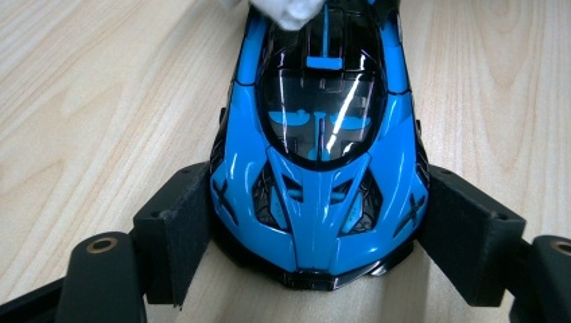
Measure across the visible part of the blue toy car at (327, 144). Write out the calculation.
True size ≈ 5.9 cm
Opposite edges: (214, 144), (422, 144)
Size in pixels = 422 − 214 = 208 px
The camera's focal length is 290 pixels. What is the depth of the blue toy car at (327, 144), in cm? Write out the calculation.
Distance from the camera = focal length × true size / size in pixels = 290 × 5.9 / 208 = 8.2 cm
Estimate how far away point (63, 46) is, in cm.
14.4
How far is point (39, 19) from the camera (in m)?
0.153
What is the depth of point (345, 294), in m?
0.094
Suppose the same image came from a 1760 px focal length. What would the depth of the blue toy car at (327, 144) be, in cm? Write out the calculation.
Distance from the camera = focal length × true size / size in pixels = 1760 × 5.9 / 208 = 49.9 cm
